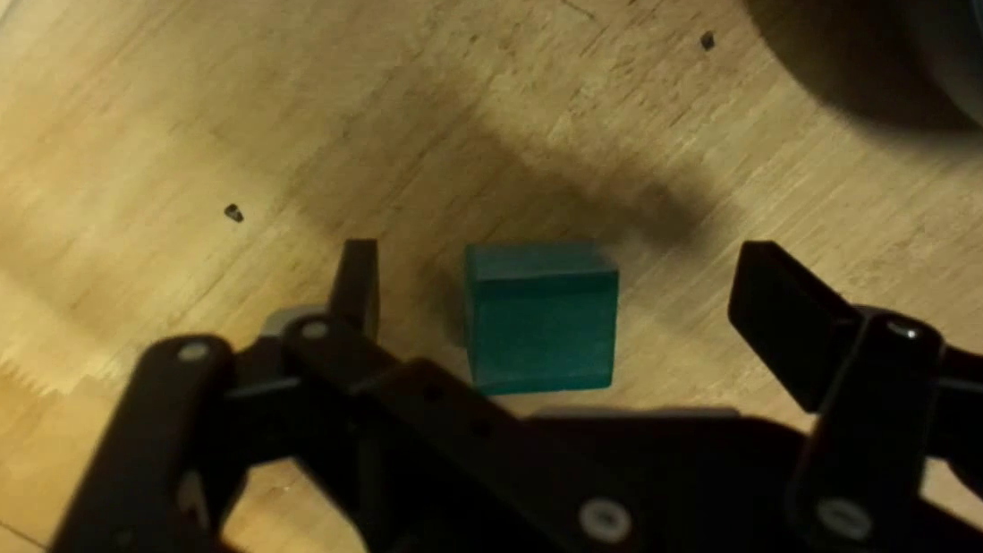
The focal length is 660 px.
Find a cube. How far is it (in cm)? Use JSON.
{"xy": [544, 329], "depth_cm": 17.4}
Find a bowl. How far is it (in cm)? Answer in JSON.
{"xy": [943, 35], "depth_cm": 14.6}
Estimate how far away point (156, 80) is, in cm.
18.3
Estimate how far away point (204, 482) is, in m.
0.090
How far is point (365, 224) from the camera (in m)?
0.197
